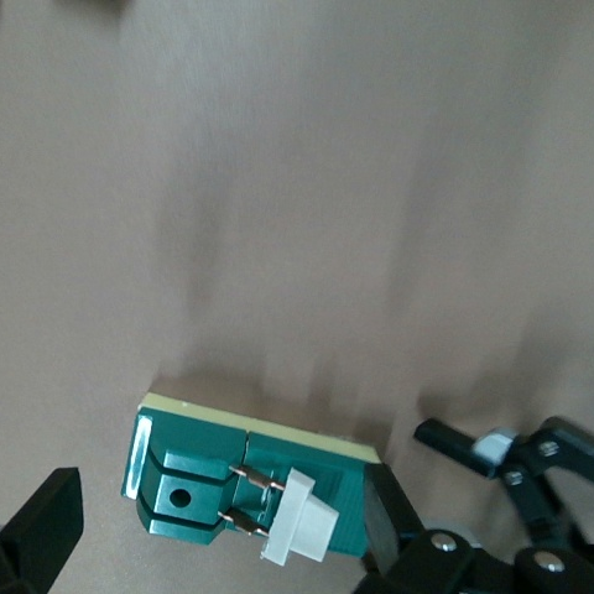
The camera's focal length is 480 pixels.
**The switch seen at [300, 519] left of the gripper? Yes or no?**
No.

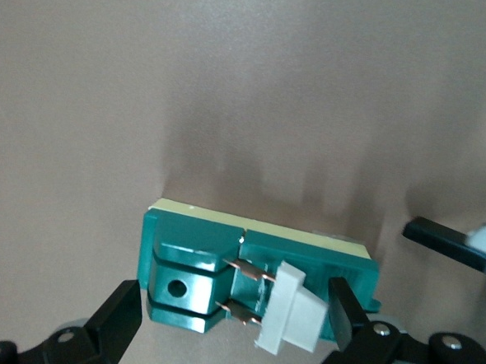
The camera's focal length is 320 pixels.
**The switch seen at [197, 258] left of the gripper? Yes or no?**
Yes.

